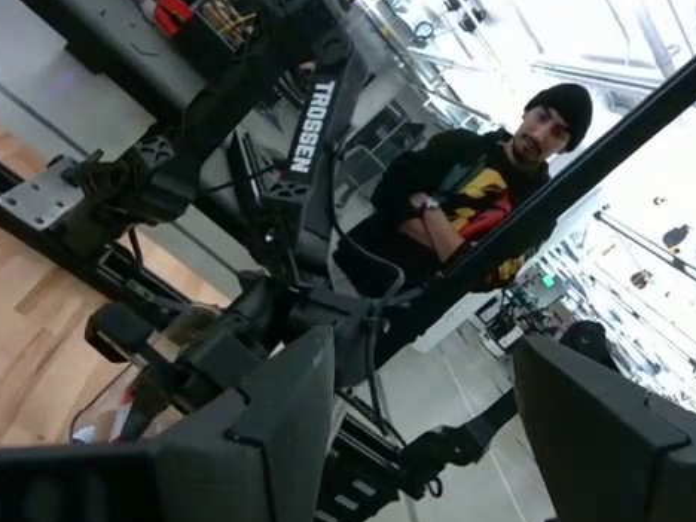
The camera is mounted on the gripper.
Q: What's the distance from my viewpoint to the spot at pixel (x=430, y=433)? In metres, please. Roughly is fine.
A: about 0.80 metres
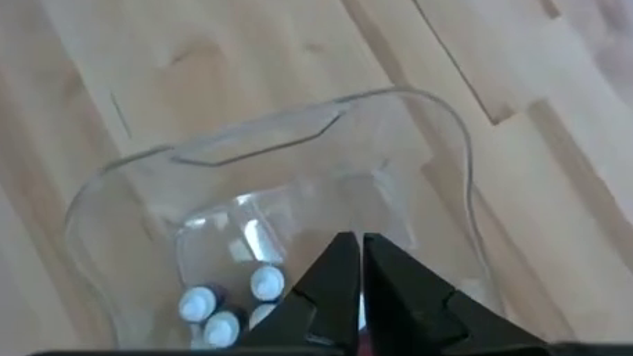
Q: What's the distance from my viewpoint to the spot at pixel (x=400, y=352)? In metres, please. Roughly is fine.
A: about 0.08 metres
